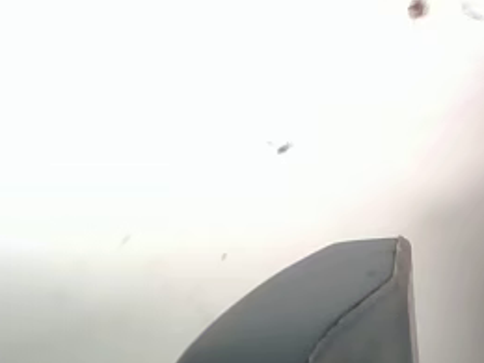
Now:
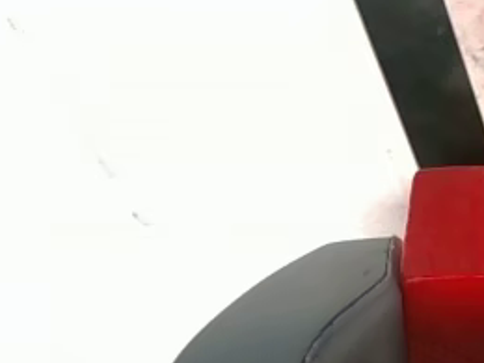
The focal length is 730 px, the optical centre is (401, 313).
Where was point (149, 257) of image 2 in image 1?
out of view
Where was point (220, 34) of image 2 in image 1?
out of view
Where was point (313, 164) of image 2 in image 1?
out of view
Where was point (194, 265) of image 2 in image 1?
out of view
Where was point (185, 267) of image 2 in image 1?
out of view
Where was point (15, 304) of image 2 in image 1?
out of view
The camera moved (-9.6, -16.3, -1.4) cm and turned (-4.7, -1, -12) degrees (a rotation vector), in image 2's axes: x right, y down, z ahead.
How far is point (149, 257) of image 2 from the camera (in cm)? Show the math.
Match in image 1: out of view, so can't triangulate
Depth by eye ≈ 20.1 cm
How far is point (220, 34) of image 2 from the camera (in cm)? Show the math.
Match in image 1: out of view, so can't triangulate
Depth by eye ≈ 16.3 cm
